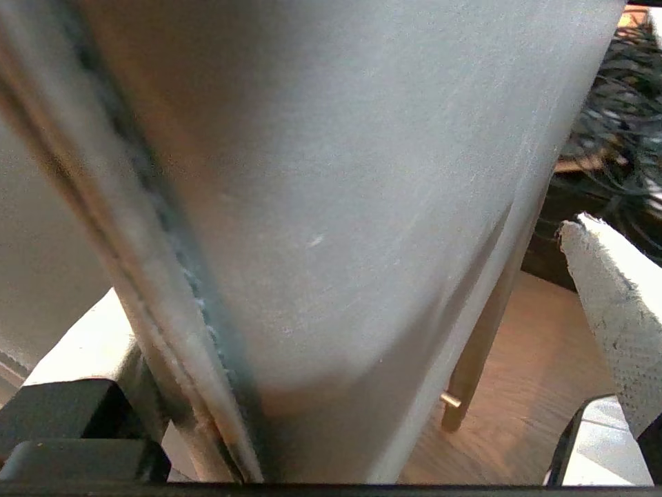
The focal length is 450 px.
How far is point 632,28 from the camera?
862mm

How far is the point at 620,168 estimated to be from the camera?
836 millimetres

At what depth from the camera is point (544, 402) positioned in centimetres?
83.5

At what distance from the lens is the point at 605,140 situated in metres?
0.841

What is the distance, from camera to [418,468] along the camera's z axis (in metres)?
0.750

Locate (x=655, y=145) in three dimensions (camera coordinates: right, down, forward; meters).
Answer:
(0.616, -0.195, 0.818)

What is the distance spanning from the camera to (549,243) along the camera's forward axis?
3.000ft

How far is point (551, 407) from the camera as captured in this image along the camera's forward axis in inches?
32.57

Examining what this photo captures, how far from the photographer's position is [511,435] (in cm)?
78.9

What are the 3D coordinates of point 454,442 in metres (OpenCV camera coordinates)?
(0.221, 0.346, 0.781)

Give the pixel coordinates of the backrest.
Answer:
[335,172]

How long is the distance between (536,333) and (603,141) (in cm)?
41.6
